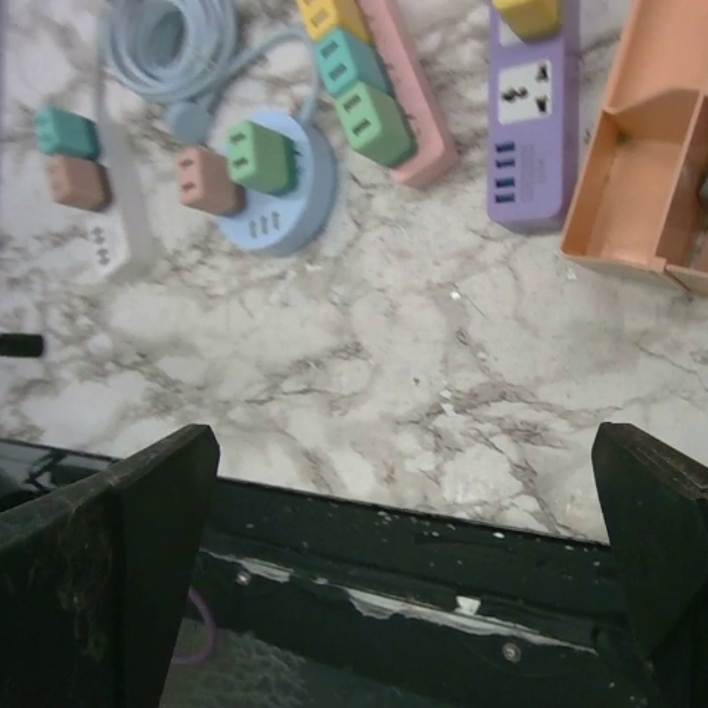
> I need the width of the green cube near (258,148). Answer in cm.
5 centimetres
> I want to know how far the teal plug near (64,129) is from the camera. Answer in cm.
56 centimetres
